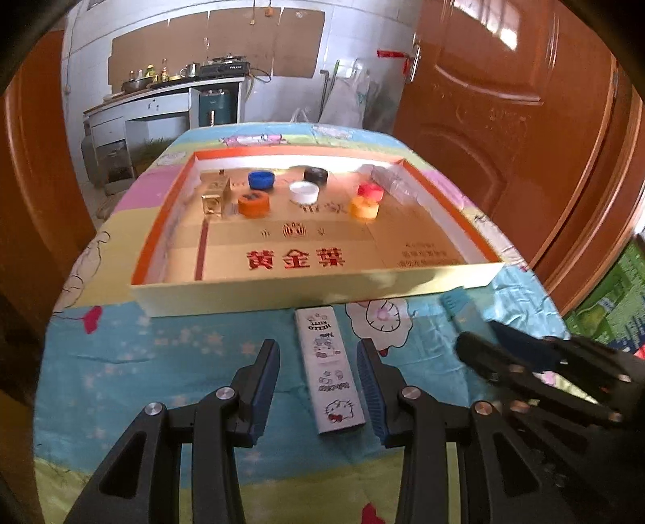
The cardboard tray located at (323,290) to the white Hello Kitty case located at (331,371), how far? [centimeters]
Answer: ~5.1 centimeters
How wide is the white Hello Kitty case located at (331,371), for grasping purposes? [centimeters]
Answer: ~2.5 centimeters
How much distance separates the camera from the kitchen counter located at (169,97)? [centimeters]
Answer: ~98.3 centimeters
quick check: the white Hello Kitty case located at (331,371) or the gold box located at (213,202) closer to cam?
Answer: The white Hello Kitty case
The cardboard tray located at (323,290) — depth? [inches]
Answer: ~6.1 inches
